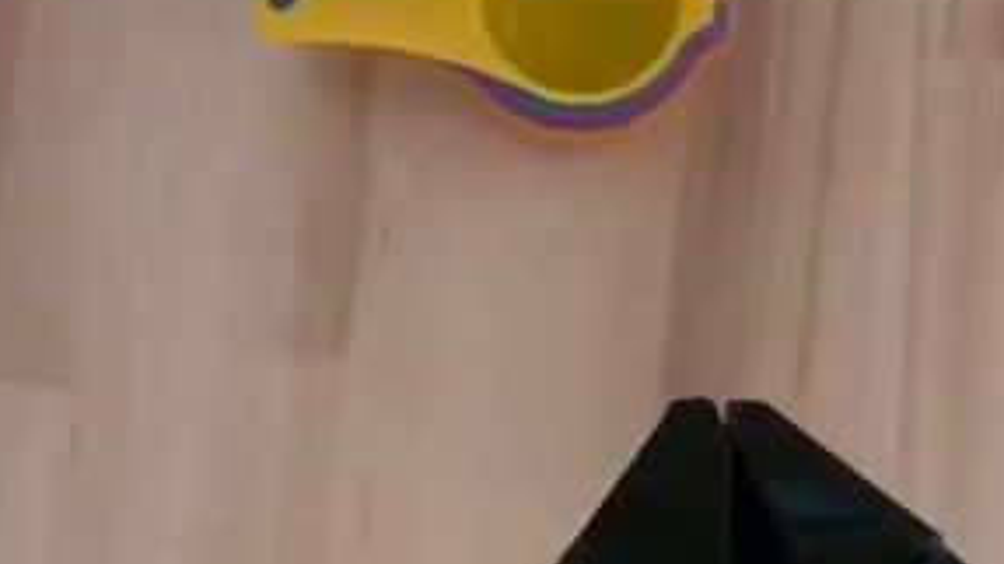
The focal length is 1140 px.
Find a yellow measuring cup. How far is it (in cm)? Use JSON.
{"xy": [578, 36], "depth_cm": 36.1}
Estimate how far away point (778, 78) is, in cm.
41.5
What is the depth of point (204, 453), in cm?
39.2
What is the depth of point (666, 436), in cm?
9.6
